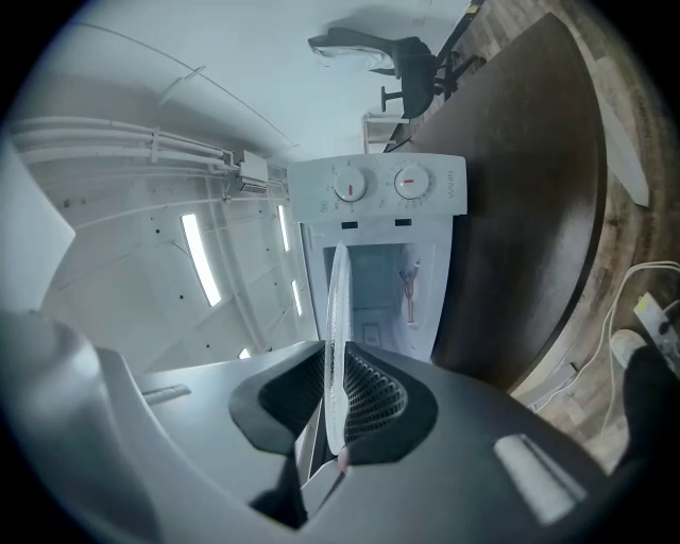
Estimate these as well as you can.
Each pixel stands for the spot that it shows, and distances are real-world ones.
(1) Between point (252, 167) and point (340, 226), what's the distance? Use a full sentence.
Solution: Point (252, 167) and point (340, 226) sit about 12.0 feet from each other.
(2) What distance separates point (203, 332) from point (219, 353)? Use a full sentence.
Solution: Measured point to point, point (203, 332) and point (219, 353) are 2.0 feet apart.
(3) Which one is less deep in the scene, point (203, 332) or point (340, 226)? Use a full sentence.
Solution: Looking at point (203, 332) and point (340, 226), what sits nearer the lens is point (340, 226).
